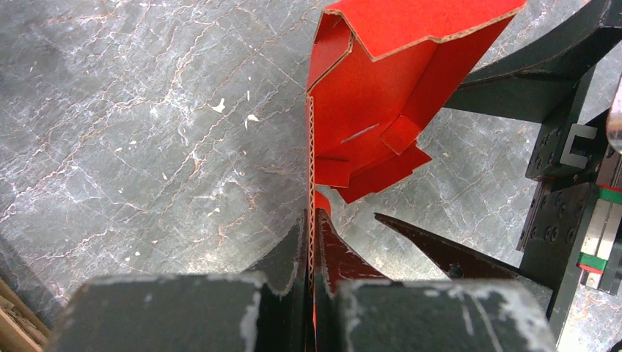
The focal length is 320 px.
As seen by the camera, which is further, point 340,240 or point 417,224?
point 417,224

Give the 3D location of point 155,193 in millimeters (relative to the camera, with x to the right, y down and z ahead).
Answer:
(-113, 11, 222)

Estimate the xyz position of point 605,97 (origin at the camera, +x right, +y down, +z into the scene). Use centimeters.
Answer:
(26.9, -7.4, 29.2)

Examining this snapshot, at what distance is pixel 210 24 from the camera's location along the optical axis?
23.6 centimetres

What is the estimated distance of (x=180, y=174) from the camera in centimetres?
22.6

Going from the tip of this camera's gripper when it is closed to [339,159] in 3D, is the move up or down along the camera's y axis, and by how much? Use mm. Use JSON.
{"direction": "up", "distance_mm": 32}

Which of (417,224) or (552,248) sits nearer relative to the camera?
(552,248)

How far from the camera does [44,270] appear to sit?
0.208 metres

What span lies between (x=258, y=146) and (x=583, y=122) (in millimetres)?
293

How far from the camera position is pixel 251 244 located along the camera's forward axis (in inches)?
9.09

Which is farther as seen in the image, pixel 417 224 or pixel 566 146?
pixel 417 224

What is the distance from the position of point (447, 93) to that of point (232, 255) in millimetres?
178

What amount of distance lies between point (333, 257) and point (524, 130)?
0.869 feet

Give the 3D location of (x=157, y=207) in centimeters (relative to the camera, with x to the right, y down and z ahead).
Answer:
(-11.1, 2.1, 22.2)

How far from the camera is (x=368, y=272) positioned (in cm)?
7.9

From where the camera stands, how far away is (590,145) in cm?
14.7

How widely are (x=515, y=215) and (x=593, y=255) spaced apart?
0.584ft

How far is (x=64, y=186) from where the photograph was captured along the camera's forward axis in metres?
0.213

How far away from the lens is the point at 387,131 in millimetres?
242

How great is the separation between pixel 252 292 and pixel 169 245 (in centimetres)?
21.4

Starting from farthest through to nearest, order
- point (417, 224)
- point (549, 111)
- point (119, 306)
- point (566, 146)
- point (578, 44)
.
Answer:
point (417, 224)
point (549, 111)
point (566, 146)
point (578, 44)
point (119, 306)

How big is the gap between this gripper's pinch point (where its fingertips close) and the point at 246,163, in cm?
10.2

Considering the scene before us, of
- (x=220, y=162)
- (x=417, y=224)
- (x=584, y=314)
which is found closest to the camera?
(x=220, y=162)

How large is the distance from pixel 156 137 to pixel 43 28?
0.105 m

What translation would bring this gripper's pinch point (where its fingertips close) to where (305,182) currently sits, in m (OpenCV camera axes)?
(-0.006, -0.015, 0.091)

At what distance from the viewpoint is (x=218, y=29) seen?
0.776 feet

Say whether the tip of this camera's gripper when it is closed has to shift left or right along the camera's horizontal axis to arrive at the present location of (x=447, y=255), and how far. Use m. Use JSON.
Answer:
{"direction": "right", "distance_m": 0.069}
